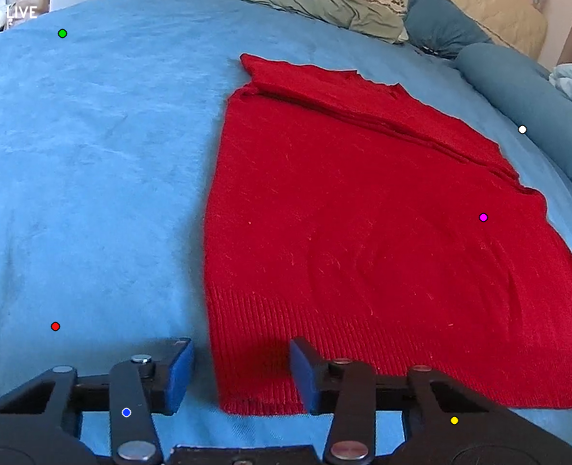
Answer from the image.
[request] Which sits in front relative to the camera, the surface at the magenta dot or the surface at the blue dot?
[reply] the surface at the blue dot
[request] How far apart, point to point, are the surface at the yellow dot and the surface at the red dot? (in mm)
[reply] about 150 mm
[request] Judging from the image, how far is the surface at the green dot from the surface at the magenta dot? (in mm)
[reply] about 636 mm
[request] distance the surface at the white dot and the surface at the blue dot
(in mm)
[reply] about 1003 mm
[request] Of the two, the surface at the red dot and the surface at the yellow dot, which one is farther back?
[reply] the surface at the red dot
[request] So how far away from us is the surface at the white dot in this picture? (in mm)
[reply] about 758 mm
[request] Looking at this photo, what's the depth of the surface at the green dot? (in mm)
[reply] about 431 mm
